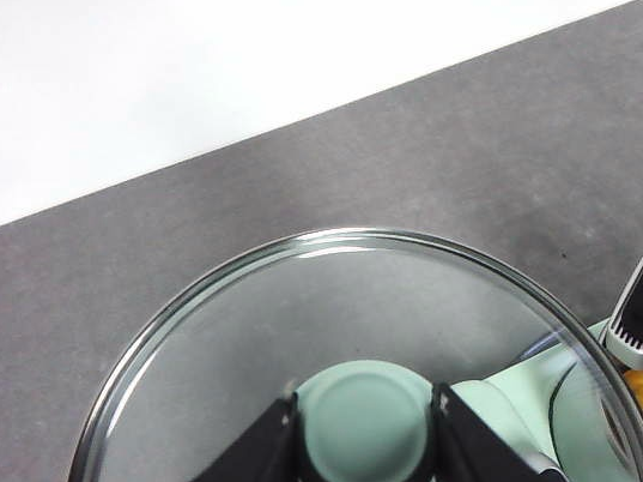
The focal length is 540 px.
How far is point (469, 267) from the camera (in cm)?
18.0
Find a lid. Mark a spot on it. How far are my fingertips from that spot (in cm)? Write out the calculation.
Where the fingertips would meet: pixel (370, 406), depth ≈ 12.3 cm
Lid: pixel (417, 307), depth ≈ 44.0 cm
Ahead = object depth - fingertip depth = 44.0 - 12.3 = 31.7 cm
Right of the fingertips ≈ 4.1 cm
Down from the fingertips ≈ -0.3 cm
Straight-line distance = √(ahead² + right² + down²) = √(31.7² + 4.1² + (-0.3)²) = 32.0 cm
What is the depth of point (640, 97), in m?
0.639
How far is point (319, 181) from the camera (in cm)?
58.6
